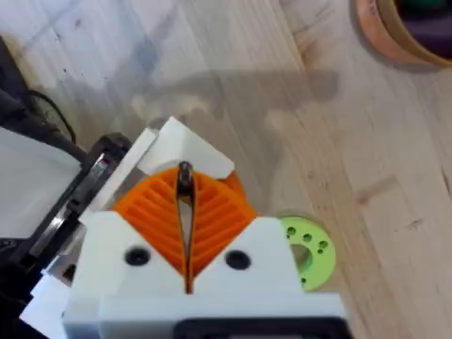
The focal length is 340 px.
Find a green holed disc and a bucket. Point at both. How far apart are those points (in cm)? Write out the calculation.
Green holed disc: at (306, 234), depth ≈ 38.9 cm
Bucket: at (390, 37), depth ≈ 27.9 cm
Gap in the image plane ≈ 18.5 cm
Depth gap = 38.9 - 27.9 = 11.0 cm
Total distance = √(gap in the image plane² + depth gap²) = √(18.5² + 11.0²) = 21.5 cm
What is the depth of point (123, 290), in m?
0.12
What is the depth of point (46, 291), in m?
0.24
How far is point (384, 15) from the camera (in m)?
0.26
